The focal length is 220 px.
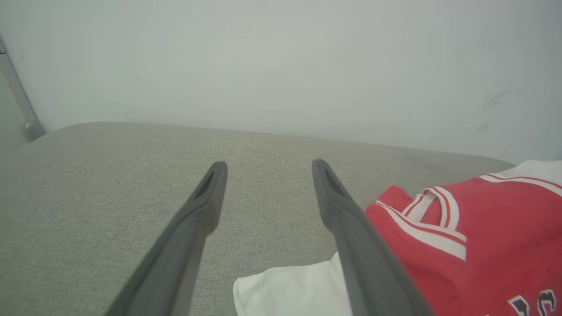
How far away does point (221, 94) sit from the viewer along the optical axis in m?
0.590

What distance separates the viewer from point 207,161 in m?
0.339

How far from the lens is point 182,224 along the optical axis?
0.068 metres

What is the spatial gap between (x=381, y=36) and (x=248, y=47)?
33.6cm

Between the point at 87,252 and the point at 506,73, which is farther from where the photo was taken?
the point at 506,73

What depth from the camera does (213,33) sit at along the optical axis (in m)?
0.514

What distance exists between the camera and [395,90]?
0.604 meters

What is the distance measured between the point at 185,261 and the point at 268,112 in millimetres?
580

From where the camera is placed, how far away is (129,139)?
0.379 metres

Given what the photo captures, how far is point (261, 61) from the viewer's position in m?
0.552

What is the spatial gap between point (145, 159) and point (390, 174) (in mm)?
405

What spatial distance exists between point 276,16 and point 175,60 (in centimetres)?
27.5

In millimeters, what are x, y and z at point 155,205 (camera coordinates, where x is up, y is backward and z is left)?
(-66, -255, 149)

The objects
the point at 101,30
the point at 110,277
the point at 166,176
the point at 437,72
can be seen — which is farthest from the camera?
the point at 437,72

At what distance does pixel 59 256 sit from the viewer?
19.1cm

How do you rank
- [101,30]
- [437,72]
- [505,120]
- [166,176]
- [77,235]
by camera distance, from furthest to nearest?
[505,120] → [437,72] → [101,30] → [166,176] → [77,235]

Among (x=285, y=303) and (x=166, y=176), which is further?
(x=166, y=176)

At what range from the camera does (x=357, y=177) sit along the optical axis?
347mm

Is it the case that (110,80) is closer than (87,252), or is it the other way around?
(87,252)

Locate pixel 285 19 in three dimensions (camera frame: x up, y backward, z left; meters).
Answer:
(0.314, -0.506, -0.014)

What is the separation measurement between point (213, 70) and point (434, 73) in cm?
60.5

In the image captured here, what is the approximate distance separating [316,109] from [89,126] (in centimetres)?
53.8

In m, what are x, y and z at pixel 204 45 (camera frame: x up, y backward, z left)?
(0.261, -0.527, 0.185)
